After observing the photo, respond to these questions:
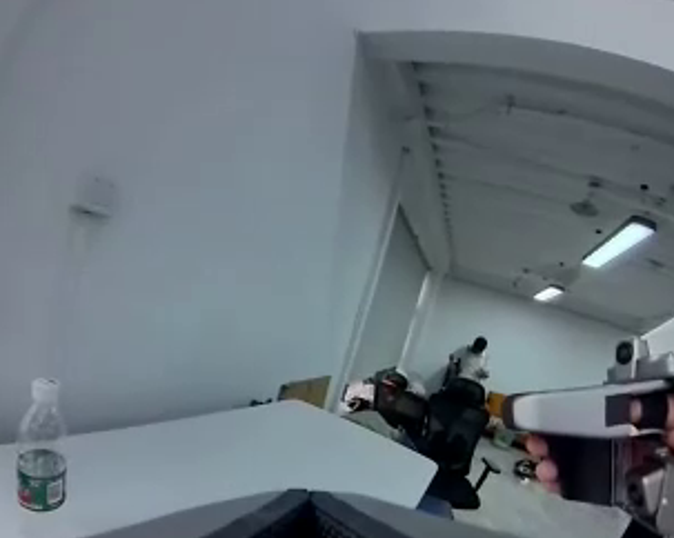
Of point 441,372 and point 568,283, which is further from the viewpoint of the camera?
point 441,372

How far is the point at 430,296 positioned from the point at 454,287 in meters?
0.460

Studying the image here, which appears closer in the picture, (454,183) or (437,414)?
(437,414)

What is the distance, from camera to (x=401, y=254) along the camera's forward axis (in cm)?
405.7

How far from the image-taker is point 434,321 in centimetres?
570.3

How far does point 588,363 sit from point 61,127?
6658mm

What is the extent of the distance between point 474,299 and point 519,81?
172.56 inches

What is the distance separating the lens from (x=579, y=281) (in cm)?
459.5

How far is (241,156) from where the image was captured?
98.0 cm

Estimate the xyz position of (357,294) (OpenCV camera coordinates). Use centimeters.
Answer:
(13.8, 17.1, 229.5)

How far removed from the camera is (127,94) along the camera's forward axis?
0.610 metres

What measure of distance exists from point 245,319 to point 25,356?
73.7 centimetres

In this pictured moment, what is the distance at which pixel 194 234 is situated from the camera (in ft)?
2.854

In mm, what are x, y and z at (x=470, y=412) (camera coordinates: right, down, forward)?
(1072, 1090, 2399)

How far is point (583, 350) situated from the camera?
4.928m

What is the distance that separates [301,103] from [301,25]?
0.903 feet

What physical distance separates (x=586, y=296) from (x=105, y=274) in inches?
247.79

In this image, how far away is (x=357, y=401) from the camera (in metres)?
2.999

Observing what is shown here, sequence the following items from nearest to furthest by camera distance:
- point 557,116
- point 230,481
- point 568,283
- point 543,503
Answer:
1. point 230,481
2. point 557,116
3. point 543,503
4. point 568,283

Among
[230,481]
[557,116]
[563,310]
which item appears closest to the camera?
[230,481]

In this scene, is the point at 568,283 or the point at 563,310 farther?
the point at 563,310

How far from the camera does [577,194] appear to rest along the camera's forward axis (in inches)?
105.57

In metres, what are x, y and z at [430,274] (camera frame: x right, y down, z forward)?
(1.643, 0.072, 5.898)
